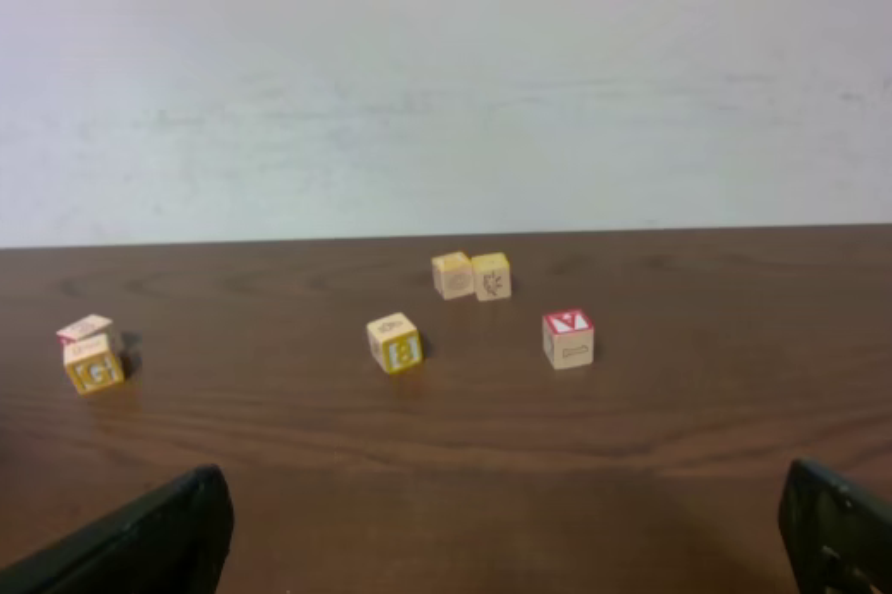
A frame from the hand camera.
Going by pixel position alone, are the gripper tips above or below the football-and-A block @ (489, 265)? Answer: below
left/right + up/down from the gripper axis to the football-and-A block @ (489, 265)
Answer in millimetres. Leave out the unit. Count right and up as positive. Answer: -7, -95
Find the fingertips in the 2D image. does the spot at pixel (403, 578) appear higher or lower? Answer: lower
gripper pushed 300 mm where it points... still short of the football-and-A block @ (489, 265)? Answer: yes
